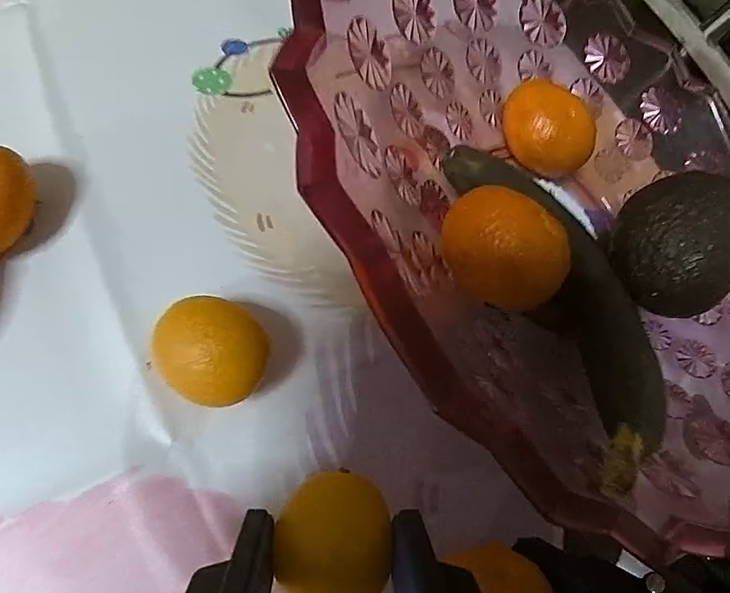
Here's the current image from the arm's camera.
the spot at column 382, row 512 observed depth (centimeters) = 11.7
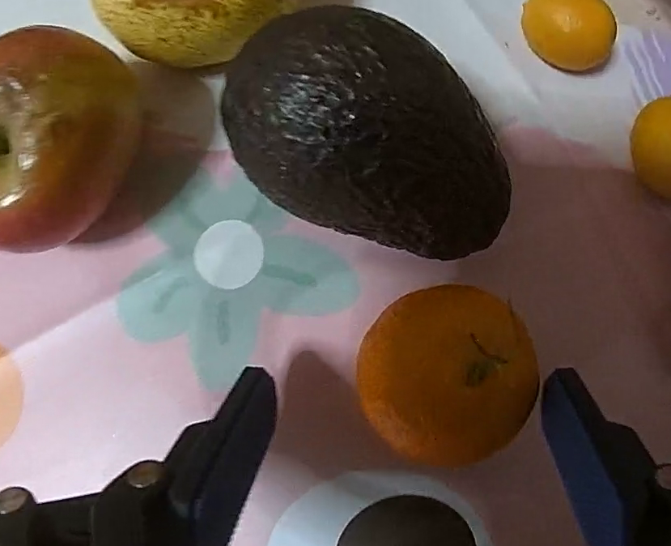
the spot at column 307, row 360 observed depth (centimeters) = 13.8
